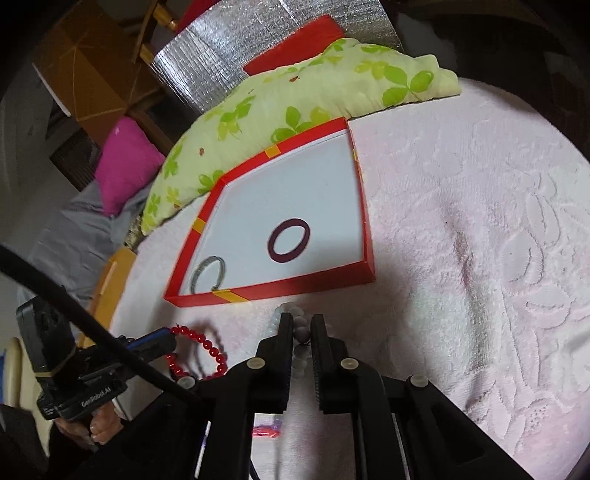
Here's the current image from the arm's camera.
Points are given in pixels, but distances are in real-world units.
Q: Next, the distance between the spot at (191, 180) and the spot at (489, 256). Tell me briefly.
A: Just about 0.557 meters.
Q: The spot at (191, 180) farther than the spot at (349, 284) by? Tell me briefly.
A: The spot at (191, 180) is farther by 0.294 meters.
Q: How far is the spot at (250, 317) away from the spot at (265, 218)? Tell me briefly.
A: It comes to 0.127 meters.
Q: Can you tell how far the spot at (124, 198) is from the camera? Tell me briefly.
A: Roughly 0.721 meters from the viewpoint.
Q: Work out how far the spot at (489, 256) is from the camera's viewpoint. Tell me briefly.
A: It's about 0.128 meters away.
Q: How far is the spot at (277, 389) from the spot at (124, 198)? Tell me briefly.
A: Just about 1.021 meters.
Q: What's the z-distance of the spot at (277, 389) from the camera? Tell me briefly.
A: Somewhere near 0.073 meters.
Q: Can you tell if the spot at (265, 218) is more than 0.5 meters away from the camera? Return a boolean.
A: False
